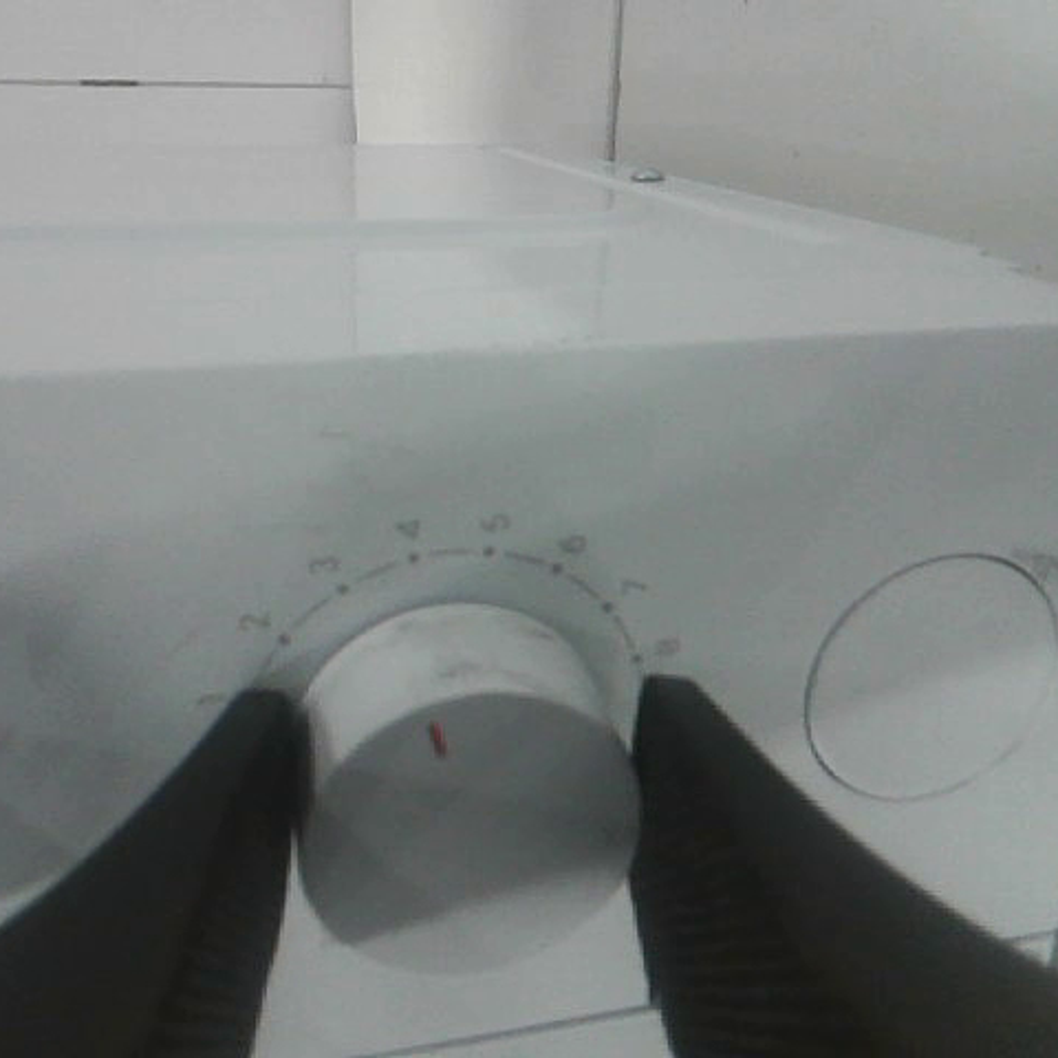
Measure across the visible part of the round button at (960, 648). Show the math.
True size: about 3.5 cm
Endpoints: (833, 777), (1032, 577)
Size in the image = sqrt((1032 - 833)^2 + (777 - 577)^2) = 282 px
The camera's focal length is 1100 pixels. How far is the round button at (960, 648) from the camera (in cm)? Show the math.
Distance = focal length * true size / size in the image = 1100 * 3.5 / 282 = 13.7 cm
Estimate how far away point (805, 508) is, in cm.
12.6
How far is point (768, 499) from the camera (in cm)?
12.4
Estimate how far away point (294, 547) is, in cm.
11.5
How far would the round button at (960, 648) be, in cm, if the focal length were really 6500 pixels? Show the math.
Distance = focal length * true size / size in the image = 6500 * 3.5 / 282 = 80.7 cm
